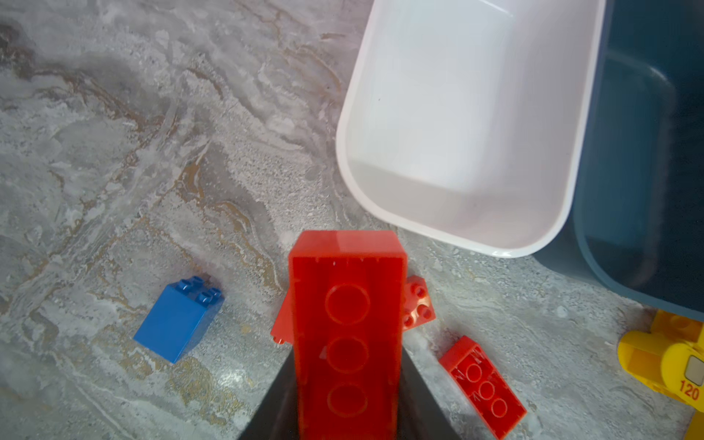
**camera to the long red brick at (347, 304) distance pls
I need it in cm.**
about 7.2 cm

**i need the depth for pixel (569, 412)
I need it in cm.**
about 22.0 cm

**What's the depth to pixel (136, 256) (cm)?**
about 19.7 cm

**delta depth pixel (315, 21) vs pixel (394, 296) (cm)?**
about 15.4 cm

